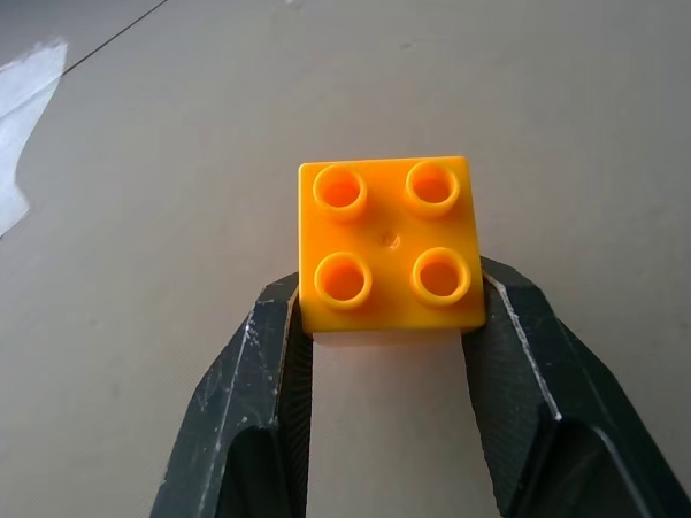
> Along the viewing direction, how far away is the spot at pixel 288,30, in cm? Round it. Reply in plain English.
Close to 18 cm.
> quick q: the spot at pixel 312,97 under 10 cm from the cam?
No
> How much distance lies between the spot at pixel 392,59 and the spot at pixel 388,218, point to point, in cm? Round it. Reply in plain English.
11 cm or so.
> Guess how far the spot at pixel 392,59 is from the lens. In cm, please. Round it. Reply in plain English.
Roughly 17 cm from the viewpoint.
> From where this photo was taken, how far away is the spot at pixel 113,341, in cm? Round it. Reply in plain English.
13 cm, roughly.
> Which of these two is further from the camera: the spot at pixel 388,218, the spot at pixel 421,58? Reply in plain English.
The spot at pixel 421,58, I'd say.
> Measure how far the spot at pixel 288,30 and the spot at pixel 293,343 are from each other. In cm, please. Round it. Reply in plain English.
roughly 15 cm
